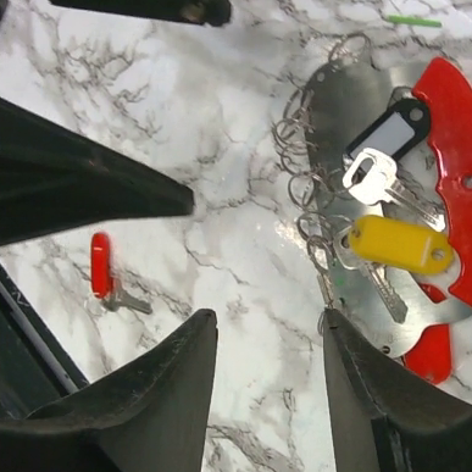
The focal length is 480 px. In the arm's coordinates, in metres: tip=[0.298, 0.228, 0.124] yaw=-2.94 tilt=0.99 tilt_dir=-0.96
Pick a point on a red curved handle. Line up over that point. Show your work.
Red curved handle: pixel (461, 140)
Going straight down, the gripper lands at: (383, 294)
Offset right in the picture: about 0.039 m
Offset up in the picture: about 0.071 m
Picture right, in the arm's axes = (cos(yaw), sin(yaw)) = (cos(-2.94), sin(-2.94)) = (-0.980, -0.200)
Picture up, in the arm's axes = (-sin(yaw), cos(yaw)) = (0.200, -0.980)
Move = offset right * picture right + offset up * picture up = 0.039 * (-0.980, -0.200) + 0.071 * (0.200, -0.980) = (-0.024, -0.077) m
Target = tip + move = (0.298, 0.228) + (-0.024, -0.077) = (0.274, 0.151) m
Length of the move = sqrt((-0.024)^2 + (-0.077)^2) = 0.081 m
Already lined up (within 0.02 m)? 0.081 >= 0.02, so no
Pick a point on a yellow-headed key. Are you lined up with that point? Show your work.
Yellow-headed key: pixel (383, 240)
Going straight down, the gripper lands at: (383, 294)
Offset right in the picture: about 0.003 m
Offset up in the picture: about 0.027 m
Picture right, in the arm's axes = (cos(yaw), sin(yaw)) = (cos(-2.94), sin(-2.94)) = (-0.980, -0.200)
Picture up, in the arm's axes = (-sin(yaw), cos(yaw)) = (0.200, -0.980)
Move = offset right * picture right + offset up * picture up = 0.003 * (-0.980, -0.200) + 0.027 * (0.200, -0.980) = (0.002, -0.027) m
Target = tip + move = (0.298, 0.228) + (0.002, -0.027) = (0.300, 0.201) m
Length of the move = sqrt(0.002^2 + (-0.027)^2) = 0.027 m
Lined up (within 0.02 m)? 0.027 >= 0.02, so no
